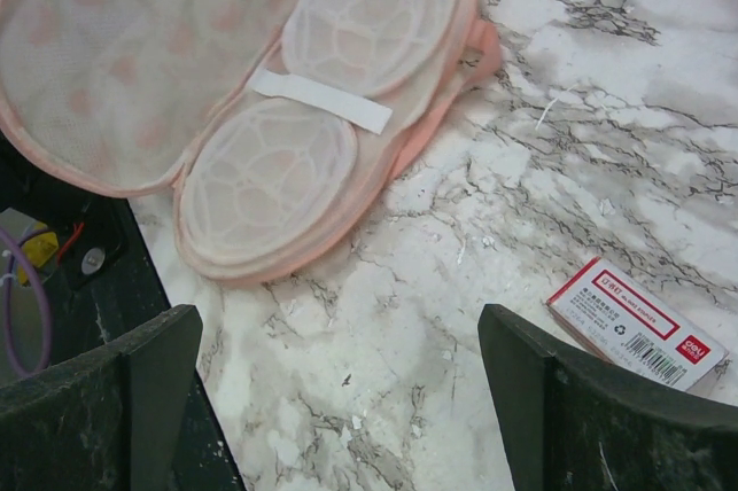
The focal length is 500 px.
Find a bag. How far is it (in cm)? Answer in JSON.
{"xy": [249, 90], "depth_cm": 41.5}
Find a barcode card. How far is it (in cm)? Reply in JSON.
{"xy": [618, 319], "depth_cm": 24.2}
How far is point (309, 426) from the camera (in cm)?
30.7
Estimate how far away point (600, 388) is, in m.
0.083
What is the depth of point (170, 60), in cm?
39.5
